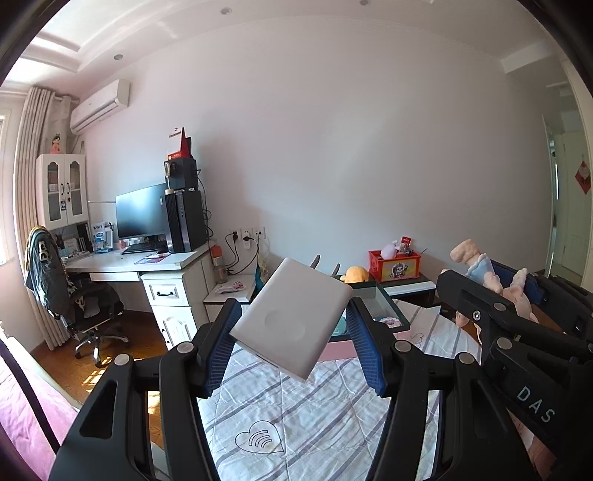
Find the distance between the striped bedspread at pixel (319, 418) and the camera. about 0.27 m
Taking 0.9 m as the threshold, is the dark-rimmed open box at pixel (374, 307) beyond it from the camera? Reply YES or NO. NO
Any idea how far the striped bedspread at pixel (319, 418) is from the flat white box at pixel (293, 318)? about 0.29 m
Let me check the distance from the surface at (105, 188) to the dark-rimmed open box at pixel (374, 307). about 2.31 m
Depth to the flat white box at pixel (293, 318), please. about 0.10 m
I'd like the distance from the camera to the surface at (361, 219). about 1.55 m
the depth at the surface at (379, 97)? about 1.36 m
